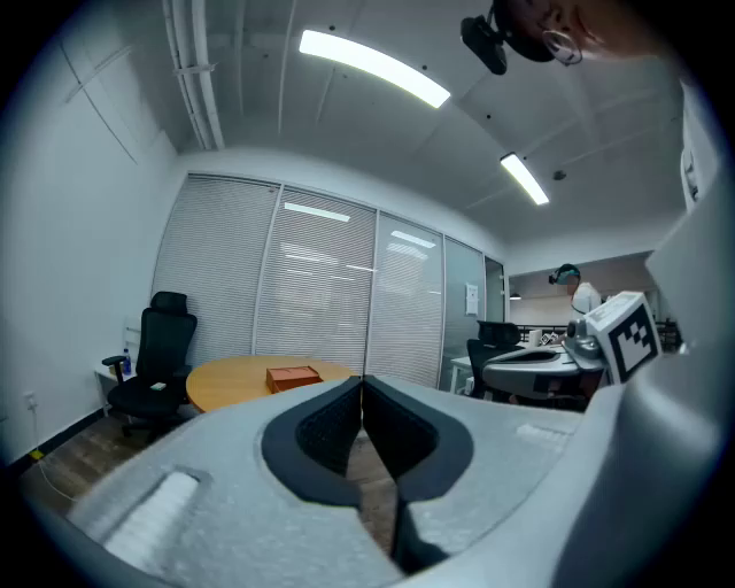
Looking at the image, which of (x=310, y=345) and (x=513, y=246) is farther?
(x=513, y=246)

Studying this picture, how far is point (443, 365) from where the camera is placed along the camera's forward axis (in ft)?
7.33

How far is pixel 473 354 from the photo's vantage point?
1233mm

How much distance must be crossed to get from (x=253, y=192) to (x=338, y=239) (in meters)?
1.03

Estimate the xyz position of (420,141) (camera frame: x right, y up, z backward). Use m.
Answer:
(0.777, 2.194, -2.017)

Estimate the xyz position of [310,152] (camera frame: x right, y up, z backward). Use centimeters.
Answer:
(-69.4, 168.8, -171.2)

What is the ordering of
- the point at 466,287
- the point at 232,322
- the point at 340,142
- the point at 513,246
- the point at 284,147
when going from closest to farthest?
the point at 232,322
the point at 284,147
the point at 340,142
the point at 466,287
the point at 513,246

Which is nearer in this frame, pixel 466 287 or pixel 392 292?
pixel 392 292

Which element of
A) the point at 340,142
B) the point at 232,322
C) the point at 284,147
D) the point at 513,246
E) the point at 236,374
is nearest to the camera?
the point at 236,374

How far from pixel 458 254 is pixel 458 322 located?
1.08 metres

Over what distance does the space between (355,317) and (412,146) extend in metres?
2.59

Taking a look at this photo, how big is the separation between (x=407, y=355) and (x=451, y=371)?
942 mm

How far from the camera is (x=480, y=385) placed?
43.76 inches

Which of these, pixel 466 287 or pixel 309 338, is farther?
pixel 466 287

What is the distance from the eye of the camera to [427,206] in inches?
94.27

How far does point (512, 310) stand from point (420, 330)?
10.865 ft

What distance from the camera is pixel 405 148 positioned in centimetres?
221.9

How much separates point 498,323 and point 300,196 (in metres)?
2.13

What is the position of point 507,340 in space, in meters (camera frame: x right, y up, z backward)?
(0.935, -0.334, -0.958)

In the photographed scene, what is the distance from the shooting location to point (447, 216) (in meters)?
2.57

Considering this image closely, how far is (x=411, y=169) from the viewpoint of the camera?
2.32 m

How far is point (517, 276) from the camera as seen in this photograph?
310.1 centimetres

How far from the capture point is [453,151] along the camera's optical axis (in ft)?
6.79
